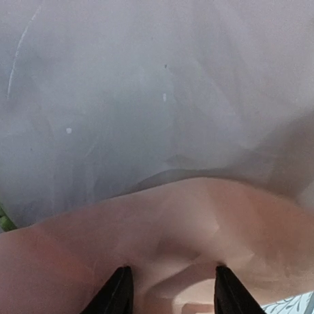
claw alignment to the paper at [181, 238] (inches) = 0.1 to the right, then 0.6 up
the paper at [181, 238] camera range (inches) = 3.8
